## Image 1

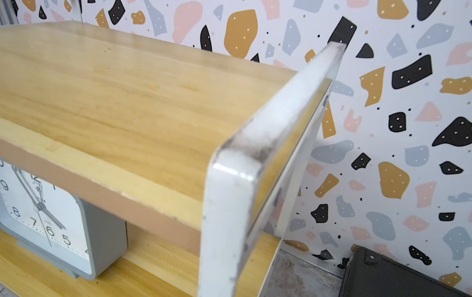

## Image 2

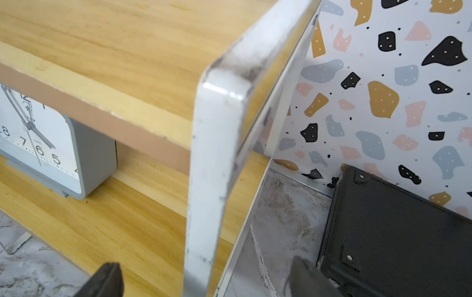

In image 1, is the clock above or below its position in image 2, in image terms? below
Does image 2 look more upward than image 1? no
